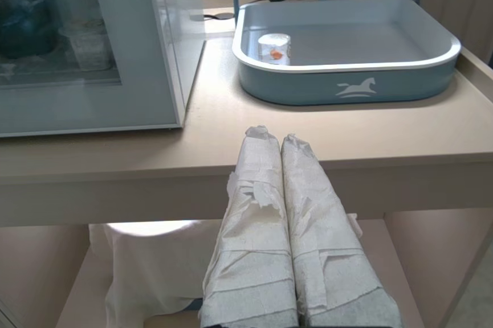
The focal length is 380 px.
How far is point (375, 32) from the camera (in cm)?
74.4
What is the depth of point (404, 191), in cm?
48.8
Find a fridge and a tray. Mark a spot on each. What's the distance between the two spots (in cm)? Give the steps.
Fridge: at (31, 49), depth: about 43.5 cm
Tray: at (373, 50), depth: about 67.9 cm
Offset in the image plane: about 48.8 cm
Depth offset = 67.9 - 43.5 = 24.4 cm
Total distance = sqrt(offset in the image plane^2 + depth offset^2) = sqrt(48.8^2 + 24.4^2) = 54.6 cm
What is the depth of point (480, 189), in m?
0.491
